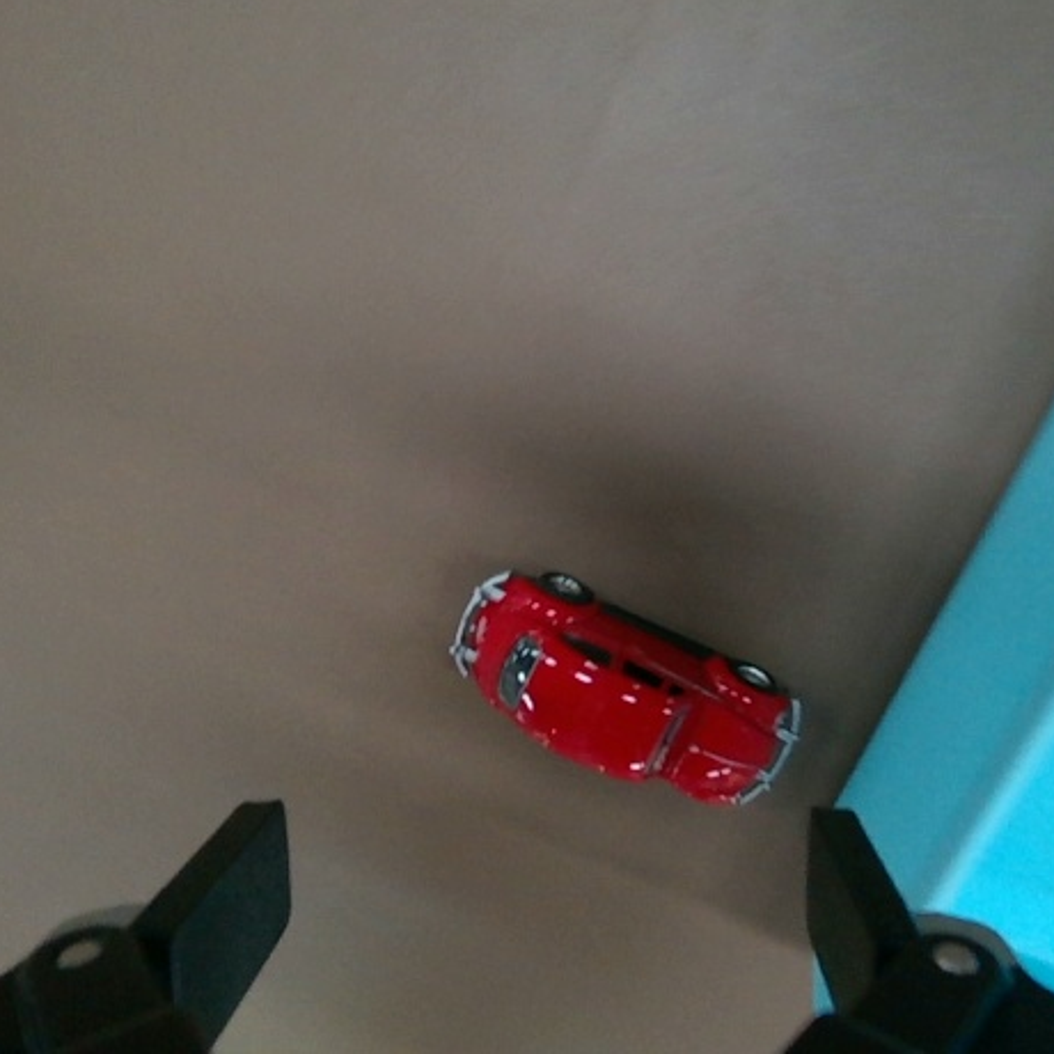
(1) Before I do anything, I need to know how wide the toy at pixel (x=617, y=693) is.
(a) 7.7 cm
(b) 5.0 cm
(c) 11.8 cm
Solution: b
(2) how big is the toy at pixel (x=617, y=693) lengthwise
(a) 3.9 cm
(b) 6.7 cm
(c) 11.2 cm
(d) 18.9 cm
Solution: c
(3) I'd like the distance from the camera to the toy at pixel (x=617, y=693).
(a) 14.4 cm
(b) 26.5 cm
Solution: b
